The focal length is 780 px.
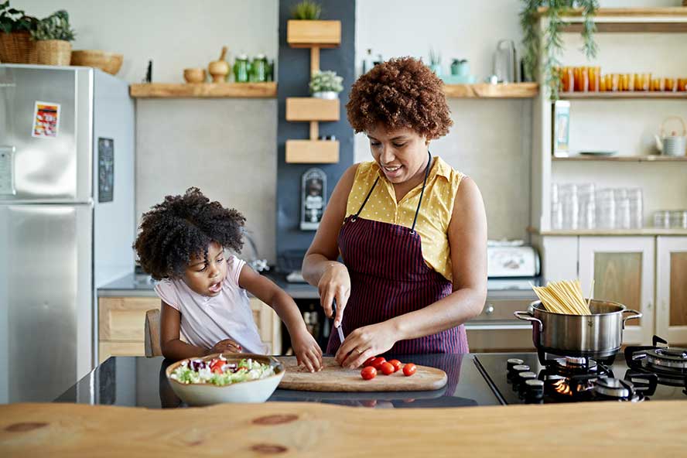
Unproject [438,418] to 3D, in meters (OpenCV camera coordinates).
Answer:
(0.17, 0.34, 1.40)

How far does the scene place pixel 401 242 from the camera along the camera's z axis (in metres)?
2.25

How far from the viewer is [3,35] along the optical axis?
13.2 feet

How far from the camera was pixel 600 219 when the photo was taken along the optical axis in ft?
14.8

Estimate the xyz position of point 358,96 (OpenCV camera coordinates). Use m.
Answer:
(0.04, -0.38, 2.20)

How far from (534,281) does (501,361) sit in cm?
236

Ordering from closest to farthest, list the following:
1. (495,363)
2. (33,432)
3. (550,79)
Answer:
(33,432) → (495,363) → (550,79)

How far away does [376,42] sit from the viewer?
15.3 ft

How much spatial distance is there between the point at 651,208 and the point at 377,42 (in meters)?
1.94

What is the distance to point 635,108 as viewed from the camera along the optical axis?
464cm

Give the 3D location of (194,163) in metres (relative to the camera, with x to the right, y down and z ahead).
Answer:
(-0.91, -0.40, 4.76)

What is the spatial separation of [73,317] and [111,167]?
33.6 inches

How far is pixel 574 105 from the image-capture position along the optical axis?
464 centimetres

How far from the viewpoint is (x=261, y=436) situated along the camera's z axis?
1308 millimetres

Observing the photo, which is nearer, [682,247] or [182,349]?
[182,349]

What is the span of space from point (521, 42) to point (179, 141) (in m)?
2.15

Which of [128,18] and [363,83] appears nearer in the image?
[363,83]

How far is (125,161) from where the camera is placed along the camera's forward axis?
4570mm

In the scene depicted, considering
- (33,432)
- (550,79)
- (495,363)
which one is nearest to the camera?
(33,432)

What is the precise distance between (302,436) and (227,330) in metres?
1.09

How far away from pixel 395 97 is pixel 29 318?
2.70 m

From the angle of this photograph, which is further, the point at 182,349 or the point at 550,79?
the point at 550,79

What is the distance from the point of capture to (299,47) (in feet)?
14.6
